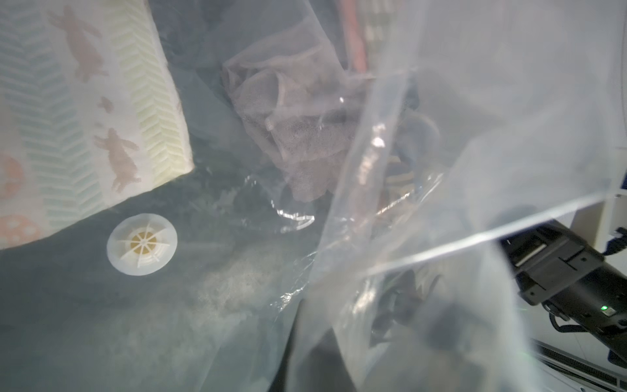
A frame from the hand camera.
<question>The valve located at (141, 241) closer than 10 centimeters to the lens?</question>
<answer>No.</answer>
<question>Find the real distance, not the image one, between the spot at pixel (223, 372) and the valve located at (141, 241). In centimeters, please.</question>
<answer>The actual distance between the spot at pixel (223, 372) and the valve located at (141, 241) is close to 18.3 centimeters.</answer>
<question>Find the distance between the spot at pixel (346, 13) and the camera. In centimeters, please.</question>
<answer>The distance between the lens and the spot at pixel (346, 13) is 38.9 centimeters.</answer>
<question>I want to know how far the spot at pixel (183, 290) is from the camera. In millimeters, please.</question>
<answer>From the viewpoint of this photo, the spot at pixel (183, 290) is 242 millimeters away.</answer>
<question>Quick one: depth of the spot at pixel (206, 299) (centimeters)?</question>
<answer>The spot at pixel (206, 299) appears at a camera distance of 25.7 centimeters.</answer>
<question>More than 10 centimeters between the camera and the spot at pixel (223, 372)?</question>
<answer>Yes.</answer>
